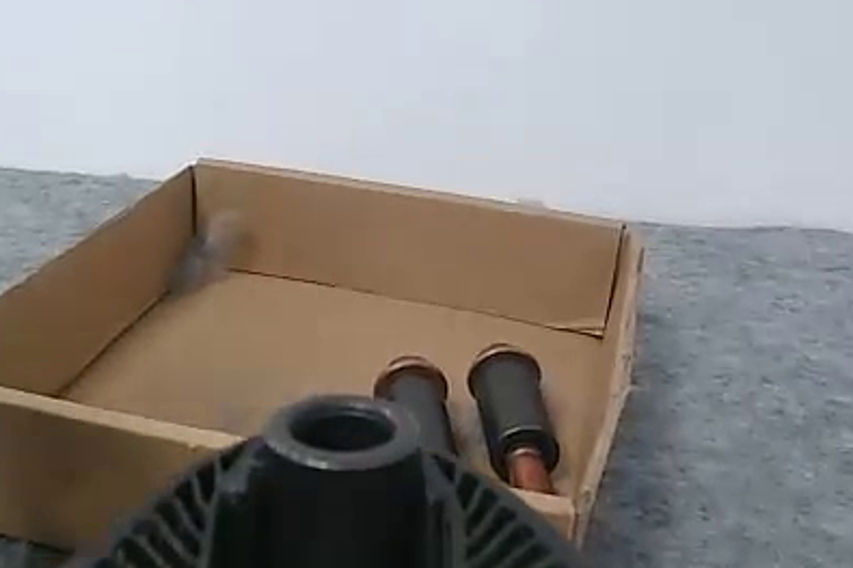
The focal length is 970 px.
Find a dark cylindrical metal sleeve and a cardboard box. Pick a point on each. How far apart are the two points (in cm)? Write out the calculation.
Dark cylindrical metal sleeve: pixel (346, 478), depth ≈ 11.0 cm
Cardboard box: pixel (378, 284), depth ≈ 33.9 cm
Difference across the image ≈ 1.8 cm
Depth difference = 33.9 - 11.0 = 22.9 cm
Straight-line distance = √(difference across the image² + depth difference²) = √(1.8² + 22.9²) = 23.0 cm
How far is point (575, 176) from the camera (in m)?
0.418
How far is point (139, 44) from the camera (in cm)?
42.8
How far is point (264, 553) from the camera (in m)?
0.118
